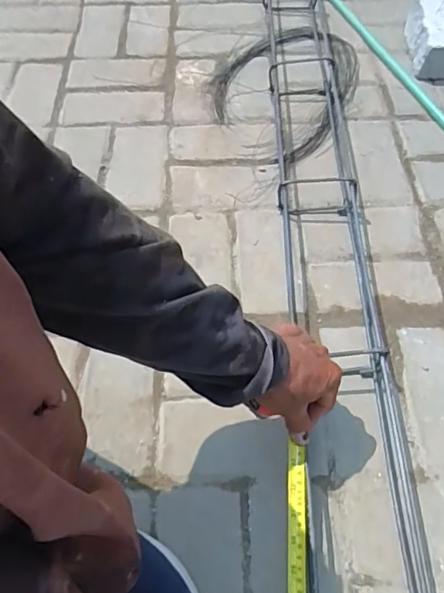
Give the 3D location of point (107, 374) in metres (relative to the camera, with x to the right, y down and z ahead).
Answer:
(-0.153, 0.103, 0.678)

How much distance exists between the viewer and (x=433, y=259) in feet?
2.483

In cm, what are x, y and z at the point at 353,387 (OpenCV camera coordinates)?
(17.5, 11.8, 65.7)

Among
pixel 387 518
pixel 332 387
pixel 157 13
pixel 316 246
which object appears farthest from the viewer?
pixel 157 13

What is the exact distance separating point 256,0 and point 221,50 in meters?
0.218

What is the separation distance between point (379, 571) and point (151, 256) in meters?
0.432

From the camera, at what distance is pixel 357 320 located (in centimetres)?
70.7

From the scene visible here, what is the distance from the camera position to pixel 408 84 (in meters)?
0.959

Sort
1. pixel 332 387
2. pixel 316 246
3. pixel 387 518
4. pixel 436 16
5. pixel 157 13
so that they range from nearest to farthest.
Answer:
pixel 332 387 → pixel 387 518 → pixel 316 246 → pixel 436 16 → pixel 157 13

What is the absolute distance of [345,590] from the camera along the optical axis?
0.539 meters

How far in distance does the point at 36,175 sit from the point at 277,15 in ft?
3.336

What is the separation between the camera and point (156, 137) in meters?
0.920

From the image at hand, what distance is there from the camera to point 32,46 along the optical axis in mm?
1083

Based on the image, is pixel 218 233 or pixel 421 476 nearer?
pixel 421 476

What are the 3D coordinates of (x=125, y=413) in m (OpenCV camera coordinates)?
(-0.122, 0.148, 0.648)

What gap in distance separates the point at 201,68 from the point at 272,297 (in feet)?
1.888

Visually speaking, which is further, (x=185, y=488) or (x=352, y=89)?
(x=352, y=89)

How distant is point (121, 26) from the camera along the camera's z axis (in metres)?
1.086

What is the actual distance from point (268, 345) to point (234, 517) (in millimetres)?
240

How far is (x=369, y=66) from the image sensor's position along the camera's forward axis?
3.328 ft

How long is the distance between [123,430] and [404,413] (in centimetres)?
35.7

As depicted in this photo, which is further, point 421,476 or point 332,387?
point 421,476

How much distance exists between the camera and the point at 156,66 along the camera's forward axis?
1.040 meters
